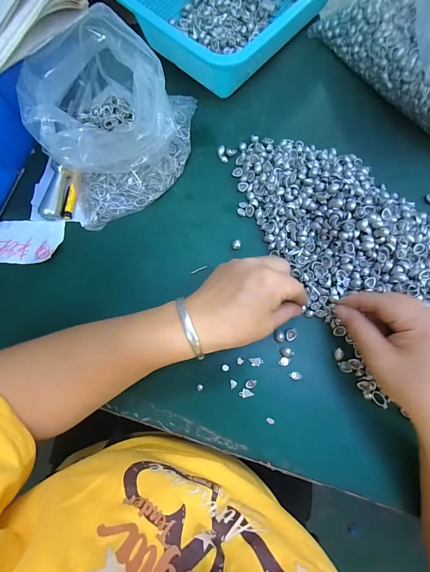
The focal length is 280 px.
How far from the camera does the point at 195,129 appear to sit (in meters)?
0.350

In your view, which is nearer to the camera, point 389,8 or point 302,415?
point 302,415

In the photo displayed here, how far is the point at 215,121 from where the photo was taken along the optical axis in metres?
0.353

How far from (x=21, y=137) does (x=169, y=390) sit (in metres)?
0.332

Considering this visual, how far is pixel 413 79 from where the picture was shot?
30.2 cm

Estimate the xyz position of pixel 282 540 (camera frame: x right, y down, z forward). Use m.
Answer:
(0.050, 0.187, 0.205)

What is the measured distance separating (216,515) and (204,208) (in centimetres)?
28.8

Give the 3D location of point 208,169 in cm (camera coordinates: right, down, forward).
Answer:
(-0.7, -14.2, 34.0)

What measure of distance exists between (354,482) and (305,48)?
0.519m

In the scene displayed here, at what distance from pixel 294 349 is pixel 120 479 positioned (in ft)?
0.614

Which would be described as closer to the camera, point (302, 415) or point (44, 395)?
point (44, 395)

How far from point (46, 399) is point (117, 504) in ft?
0.288

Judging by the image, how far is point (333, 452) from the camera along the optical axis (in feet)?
0.874

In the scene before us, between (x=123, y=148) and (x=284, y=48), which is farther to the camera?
(x=284, y=48)

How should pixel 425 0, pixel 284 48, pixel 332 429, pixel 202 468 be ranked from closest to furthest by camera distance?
pixel 202 468 < pixel 332 429 < pixel 425 0 < pixel 284 48

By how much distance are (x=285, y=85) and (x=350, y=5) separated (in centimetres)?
11.0

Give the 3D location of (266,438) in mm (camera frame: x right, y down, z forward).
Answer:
(50, 147, 268)

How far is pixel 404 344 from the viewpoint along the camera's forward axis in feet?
0.687

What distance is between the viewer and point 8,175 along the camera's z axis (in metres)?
0.323

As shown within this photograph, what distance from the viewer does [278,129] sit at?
13.75 inches

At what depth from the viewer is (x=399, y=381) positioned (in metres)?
0.209

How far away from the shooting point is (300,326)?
0.957 feet

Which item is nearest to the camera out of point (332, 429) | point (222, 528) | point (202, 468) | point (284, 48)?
point (222, 528)
